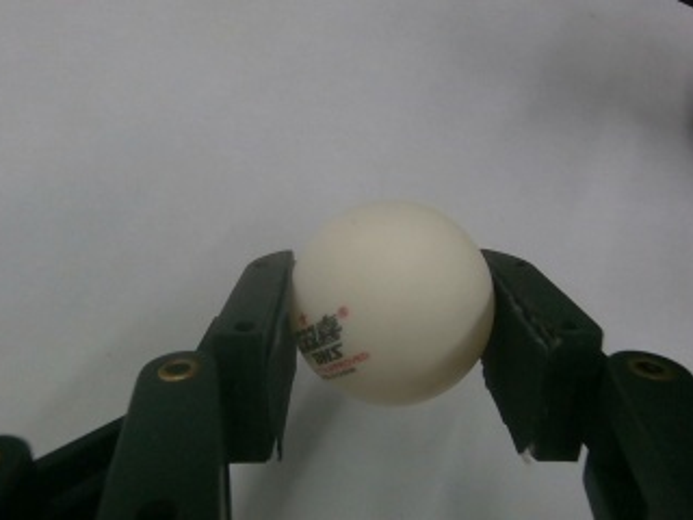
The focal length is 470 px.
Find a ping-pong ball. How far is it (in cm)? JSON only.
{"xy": [393, 284], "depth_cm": 7.0}
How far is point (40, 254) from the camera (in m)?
0.141
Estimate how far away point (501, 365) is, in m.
0.078
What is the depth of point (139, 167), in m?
0.166
